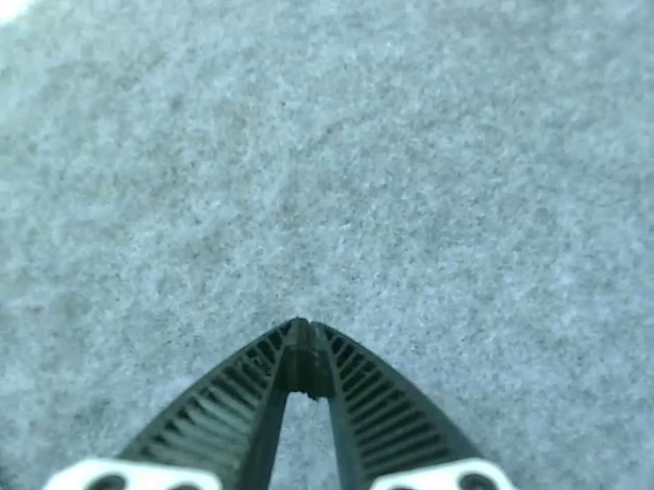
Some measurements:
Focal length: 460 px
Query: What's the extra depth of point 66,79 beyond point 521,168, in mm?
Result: Something like 27 millimetres.
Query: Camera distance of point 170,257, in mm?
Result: 150 millimetres, roughly.
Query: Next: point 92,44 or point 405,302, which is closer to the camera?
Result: Point 405,302 is nearer.
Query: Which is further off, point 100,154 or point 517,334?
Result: I'd go with point 100,154.
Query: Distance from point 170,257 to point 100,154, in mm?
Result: It's about 46 millimetres.
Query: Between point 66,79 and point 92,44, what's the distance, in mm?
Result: About 16 millimetres apart.
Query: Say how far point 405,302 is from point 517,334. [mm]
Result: Estimated: 33 millimetres.
